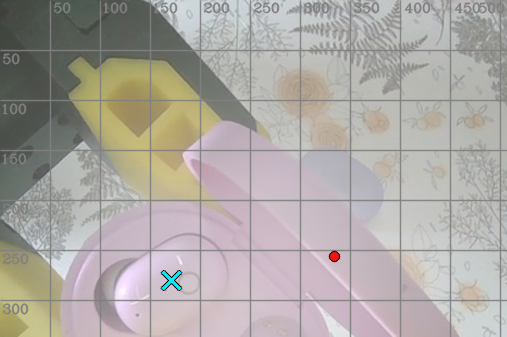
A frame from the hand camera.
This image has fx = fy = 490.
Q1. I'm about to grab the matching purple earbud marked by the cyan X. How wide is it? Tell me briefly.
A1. About 15 mm.

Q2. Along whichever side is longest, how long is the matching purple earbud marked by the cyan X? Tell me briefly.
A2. I'd guess 21 mm.

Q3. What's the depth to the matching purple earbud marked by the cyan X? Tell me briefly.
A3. It's roughly 87 mm from the lens.

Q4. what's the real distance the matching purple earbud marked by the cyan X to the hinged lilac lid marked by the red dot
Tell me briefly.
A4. roughly 33 mm

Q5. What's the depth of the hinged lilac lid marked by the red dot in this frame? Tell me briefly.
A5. It's about 68 mm away.

